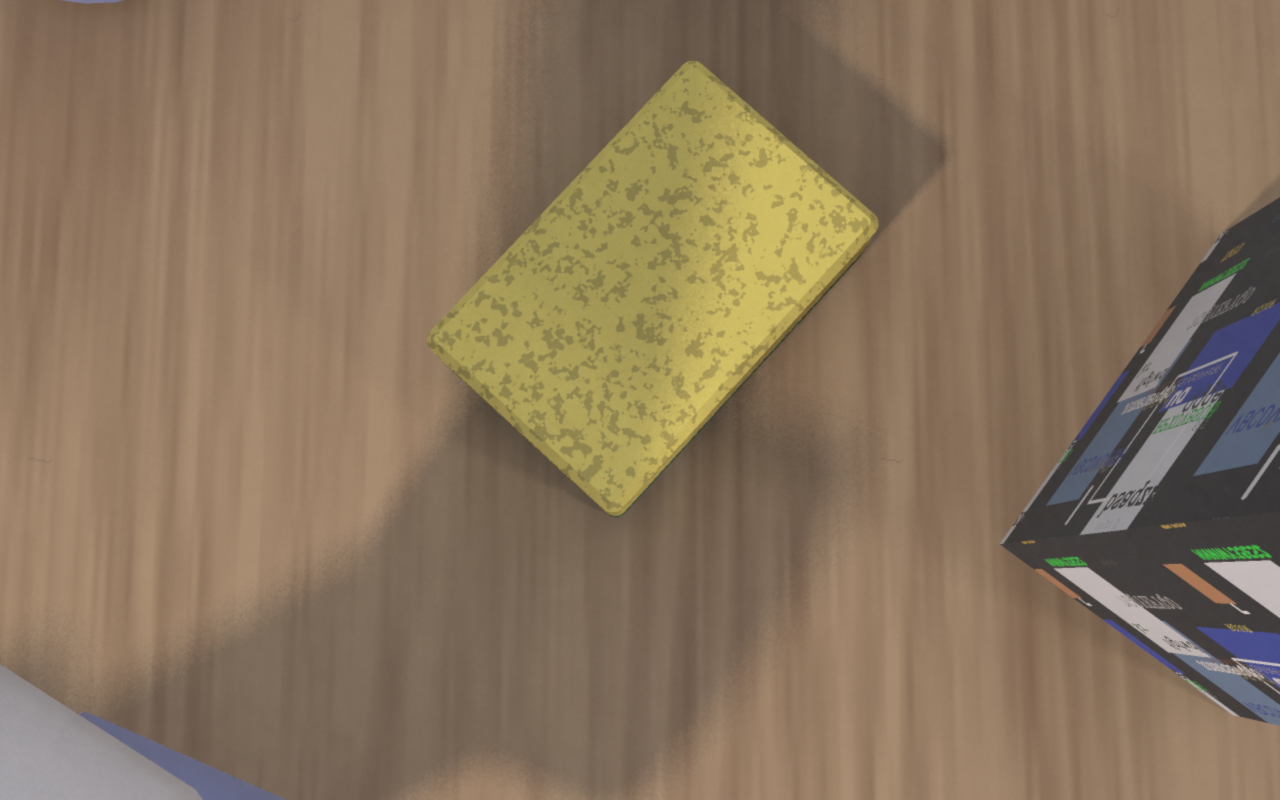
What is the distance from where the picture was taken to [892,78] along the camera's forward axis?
327 mm

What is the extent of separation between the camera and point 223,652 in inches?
12.27

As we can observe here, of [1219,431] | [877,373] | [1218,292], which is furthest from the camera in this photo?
[877,373]

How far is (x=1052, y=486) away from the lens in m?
0.302

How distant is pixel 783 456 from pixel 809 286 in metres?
0.043

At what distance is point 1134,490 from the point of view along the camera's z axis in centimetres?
23.8

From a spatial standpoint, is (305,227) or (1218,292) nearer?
(1218,292)

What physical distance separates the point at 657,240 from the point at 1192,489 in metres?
0.128

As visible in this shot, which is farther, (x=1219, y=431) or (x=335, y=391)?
(x=335, y=391)

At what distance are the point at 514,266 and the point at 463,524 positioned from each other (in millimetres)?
62

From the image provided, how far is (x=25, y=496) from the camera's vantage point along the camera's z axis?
317 millimetres

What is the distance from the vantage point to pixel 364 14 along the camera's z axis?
1.088ft

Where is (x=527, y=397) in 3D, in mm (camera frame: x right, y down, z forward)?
(-24, -1, 292)

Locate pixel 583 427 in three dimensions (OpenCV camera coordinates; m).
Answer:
(-0.012, 0.006, 0.291)

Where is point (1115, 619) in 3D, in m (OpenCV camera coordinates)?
(0.104, 0.048, 0.299)

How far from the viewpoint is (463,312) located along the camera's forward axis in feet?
0.968

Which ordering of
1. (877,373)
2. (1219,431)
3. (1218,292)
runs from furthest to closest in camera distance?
(877,373)
(1218,292)
(1219,431)

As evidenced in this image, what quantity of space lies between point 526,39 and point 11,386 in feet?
0.480

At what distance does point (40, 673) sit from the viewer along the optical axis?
0.312 m

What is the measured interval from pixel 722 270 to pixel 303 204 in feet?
0.341

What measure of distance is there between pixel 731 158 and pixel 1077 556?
0.362 ft

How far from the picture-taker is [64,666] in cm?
31.2
